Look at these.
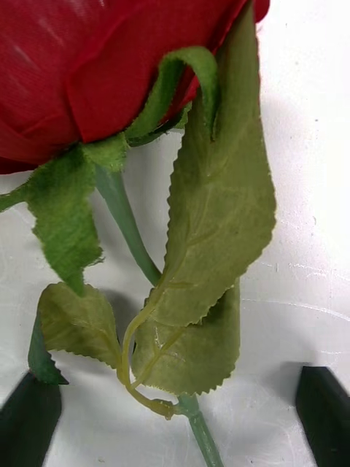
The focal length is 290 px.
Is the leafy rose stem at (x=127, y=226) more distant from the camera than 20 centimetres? no
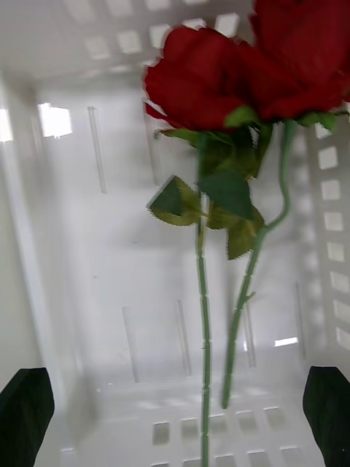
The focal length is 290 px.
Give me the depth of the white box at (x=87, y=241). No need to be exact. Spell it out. twenty-five centimetres
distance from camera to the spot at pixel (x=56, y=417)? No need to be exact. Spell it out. twenty-four centimetres
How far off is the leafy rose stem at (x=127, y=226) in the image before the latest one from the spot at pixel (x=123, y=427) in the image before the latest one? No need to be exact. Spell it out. eight centimetres
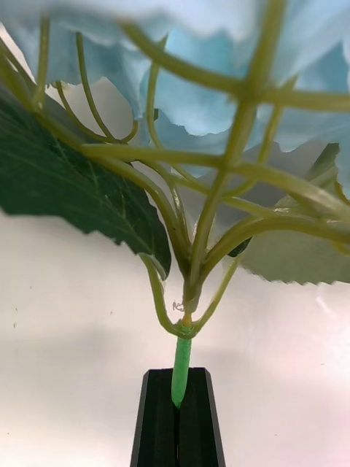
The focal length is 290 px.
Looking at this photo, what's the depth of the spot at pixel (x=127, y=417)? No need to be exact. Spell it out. sixteen centimetres
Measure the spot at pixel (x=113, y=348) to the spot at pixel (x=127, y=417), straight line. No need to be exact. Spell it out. five centimetres
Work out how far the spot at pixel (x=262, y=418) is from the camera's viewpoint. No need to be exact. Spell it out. sixteen centimetres
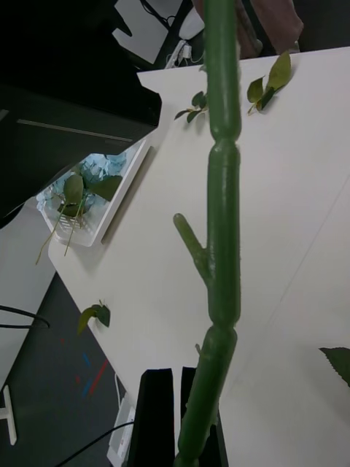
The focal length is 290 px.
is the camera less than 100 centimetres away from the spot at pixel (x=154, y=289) yes
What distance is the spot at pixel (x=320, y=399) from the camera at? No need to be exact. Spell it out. thirty-four centimetres
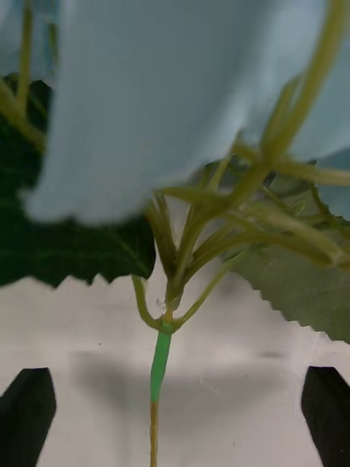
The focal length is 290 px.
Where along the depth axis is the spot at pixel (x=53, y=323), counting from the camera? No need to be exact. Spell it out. twelve centimetres
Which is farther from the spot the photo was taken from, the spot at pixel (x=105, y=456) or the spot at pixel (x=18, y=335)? the spot at pixel (x=105, y=456)
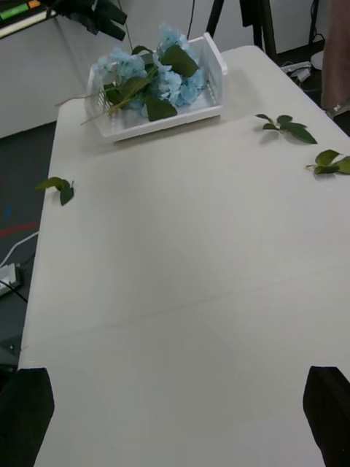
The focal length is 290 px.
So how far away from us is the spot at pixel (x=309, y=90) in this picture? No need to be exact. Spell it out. two hundred seven centimetres
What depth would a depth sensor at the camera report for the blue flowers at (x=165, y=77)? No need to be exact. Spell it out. seventy-four centimetres
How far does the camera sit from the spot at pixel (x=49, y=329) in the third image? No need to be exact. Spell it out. fifteen centimetres
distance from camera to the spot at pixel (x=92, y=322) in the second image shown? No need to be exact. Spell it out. twenty-six centimetres
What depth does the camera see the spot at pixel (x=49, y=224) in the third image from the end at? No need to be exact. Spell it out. eighty-two centimetres
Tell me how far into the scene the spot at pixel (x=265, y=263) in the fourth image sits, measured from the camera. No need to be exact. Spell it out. forty-four centimetres
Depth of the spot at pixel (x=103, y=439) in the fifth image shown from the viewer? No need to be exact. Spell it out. fourteen centimetres
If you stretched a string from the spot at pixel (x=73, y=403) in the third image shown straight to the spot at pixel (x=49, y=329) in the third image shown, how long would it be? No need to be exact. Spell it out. five centimetres
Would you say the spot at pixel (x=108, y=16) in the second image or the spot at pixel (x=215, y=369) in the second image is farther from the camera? the spot at pixel (x=215, y=369) in the second image
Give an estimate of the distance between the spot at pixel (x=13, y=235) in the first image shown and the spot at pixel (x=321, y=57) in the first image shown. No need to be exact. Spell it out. eleven centimetres
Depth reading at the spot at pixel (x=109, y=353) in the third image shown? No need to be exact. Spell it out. fifteen centimetres
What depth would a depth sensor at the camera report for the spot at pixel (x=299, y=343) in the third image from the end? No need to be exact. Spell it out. thirty-eight centimetres
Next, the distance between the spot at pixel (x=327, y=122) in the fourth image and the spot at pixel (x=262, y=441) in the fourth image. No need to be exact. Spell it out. forty-seven centimetres
